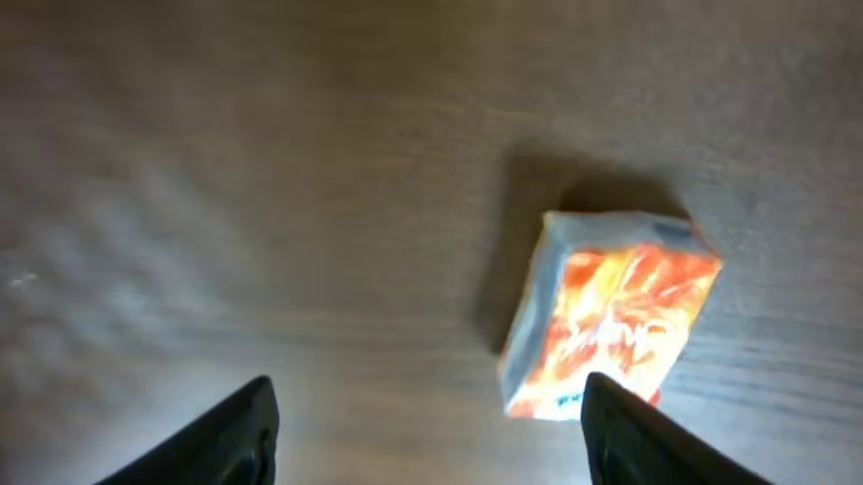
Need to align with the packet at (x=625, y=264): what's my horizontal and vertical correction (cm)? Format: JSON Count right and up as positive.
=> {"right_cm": 5.6, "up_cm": 1.2}
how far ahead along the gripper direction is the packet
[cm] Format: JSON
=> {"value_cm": 3.9}
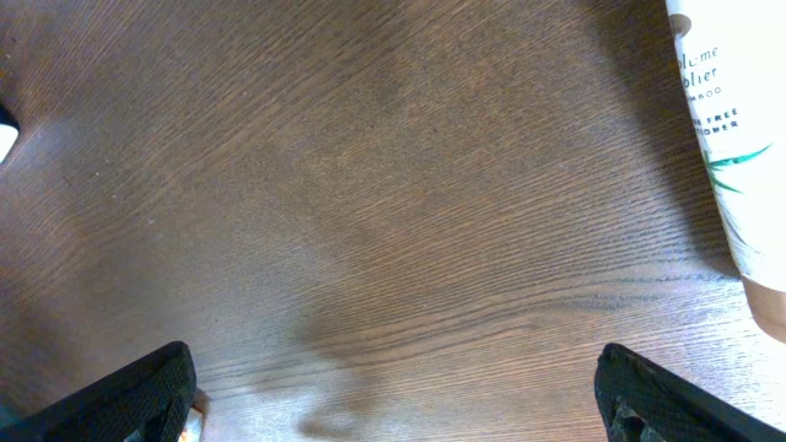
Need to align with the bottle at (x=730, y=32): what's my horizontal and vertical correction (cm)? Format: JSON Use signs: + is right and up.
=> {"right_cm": 10.2, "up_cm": 7.3}
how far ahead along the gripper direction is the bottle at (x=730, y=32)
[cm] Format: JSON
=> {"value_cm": 6.0}
